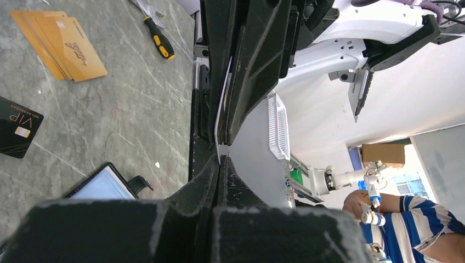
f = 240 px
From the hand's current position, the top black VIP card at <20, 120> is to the left.
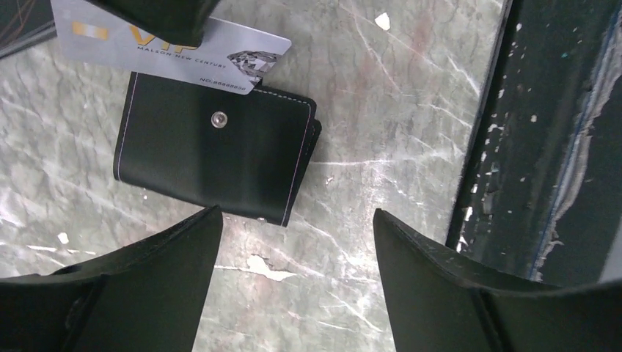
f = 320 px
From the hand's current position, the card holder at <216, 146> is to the left.
